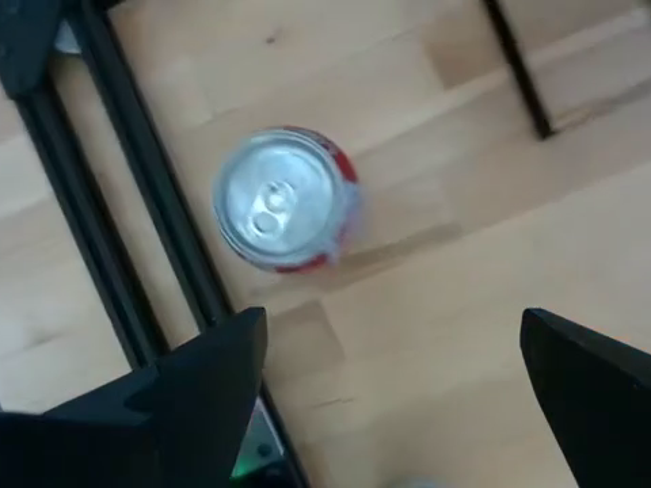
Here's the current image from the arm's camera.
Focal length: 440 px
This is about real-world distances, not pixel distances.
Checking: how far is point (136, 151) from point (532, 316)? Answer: about 10.8 inches
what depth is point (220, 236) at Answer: about 12.1 inches
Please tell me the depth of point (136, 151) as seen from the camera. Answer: about 11.7 inches
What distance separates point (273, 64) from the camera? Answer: about 11.7 inches
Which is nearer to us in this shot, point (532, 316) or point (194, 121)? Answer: point (532, 316)
